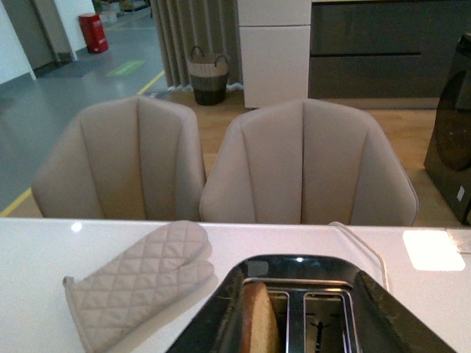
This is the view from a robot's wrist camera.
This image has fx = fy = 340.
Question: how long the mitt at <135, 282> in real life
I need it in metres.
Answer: 0.25 metres or so.

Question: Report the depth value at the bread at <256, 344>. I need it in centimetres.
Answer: 25 centimetres from the camera.

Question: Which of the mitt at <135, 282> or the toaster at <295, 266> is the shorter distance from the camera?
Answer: Should be the toaster.

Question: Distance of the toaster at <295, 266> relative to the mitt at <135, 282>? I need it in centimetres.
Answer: Looks like 31 centimetres.

